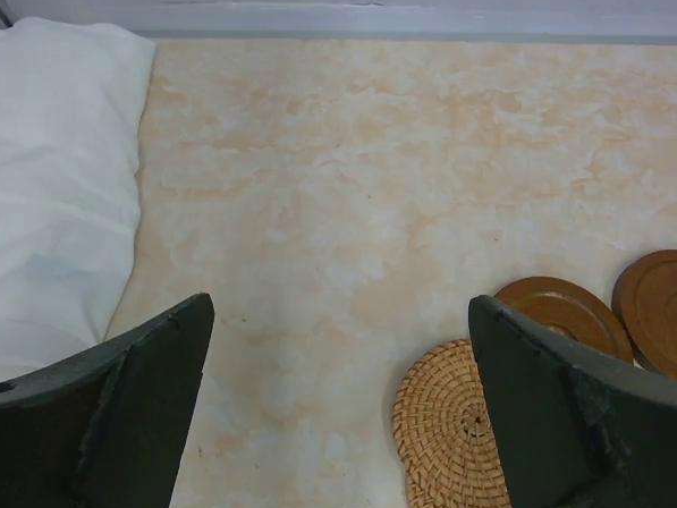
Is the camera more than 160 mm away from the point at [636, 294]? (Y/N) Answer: Y
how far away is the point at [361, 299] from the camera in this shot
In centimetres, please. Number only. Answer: 33.7
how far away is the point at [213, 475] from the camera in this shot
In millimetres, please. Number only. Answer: 286
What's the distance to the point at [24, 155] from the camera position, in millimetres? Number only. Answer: 350
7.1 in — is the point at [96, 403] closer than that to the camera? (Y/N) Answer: Y
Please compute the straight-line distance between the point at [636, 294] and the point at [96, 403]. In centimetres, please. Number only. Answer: 36.6
